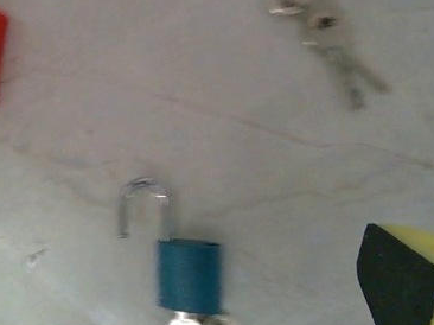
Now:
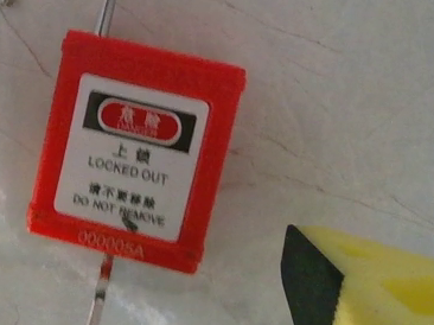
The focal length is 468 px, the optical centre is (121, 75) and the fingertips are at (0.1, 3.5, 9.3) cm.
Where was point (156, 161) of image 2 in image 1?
out of view
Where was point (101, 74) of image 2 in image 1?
out of view
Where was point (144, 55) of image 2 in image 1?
out of view
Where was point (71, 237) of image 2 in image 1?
out of view
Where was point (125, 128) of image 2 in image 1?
out of view
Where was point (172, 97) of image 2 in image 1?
out of view
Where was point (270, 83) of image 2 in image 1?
[26, 19]
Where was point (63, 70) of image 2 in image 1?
out of view
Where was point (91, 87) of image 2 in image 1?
out of view
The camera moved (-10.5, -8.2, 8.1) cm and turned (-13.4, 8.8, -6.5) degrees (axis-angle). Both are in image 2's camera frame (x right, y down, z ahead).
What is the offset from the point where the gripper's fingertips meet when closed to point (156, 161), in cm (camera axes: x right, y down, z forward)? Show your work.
Match in image 1: out of view, so can't triangulate
Estimated depth ~ 9.7 cm
Right of the camera = (x - centre x) * depth / focal length = (156 - 121) * 9.7 / 468 = 0.7 cm
Down from the camera = (y - centre y) * depth / focal length = (161 - 75) * 9.7 / 468 = 1.8 cm
From the fingertips = (right, down, depth) - fingertips = (0.7, 1.8, 9.7) - (0.1, 3.5, 9.3) = (0.6, -1.7, 0.4) cm
Is that point where the fingertips would close? maybe
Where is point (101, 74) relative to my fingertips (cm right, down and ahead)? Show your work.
Match in image 1: out of view, so can't triangulate
Estimated depth ~ 9.7 cm
Right of the camera = (x - centre x) * depth / focal length = (101 - 121) * 9.7 / 468 = -0.4 cm
Down from the camera = (y - centre y) * depth / focal length = (74 - 75) * 9.7 / 468 = 0.0 cm
From the fingertips = (right, down, depth) - fingertips = (-0.4, 0.0, 9.7) - (0.1, 3.5, 9.3) = (-0.5, -3.5, 0.4) cm
Is that point where the fingertips would close? no
